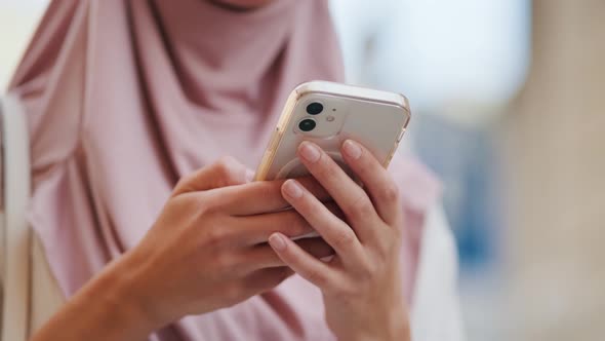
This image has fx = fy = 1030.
Between point x=51, y=64 and the white smartphone at x=333, y=124, which is at greater depth?
Answer:
Point x=51, y=64, I'd say.
Of point x=224, y=258 and point x=183, y=115, which lies nearer to the camera?
Answer:
Going with point x=224, y=258.
Range to point x=198, y=15?
Answer:
That's 92.8 centimeters.
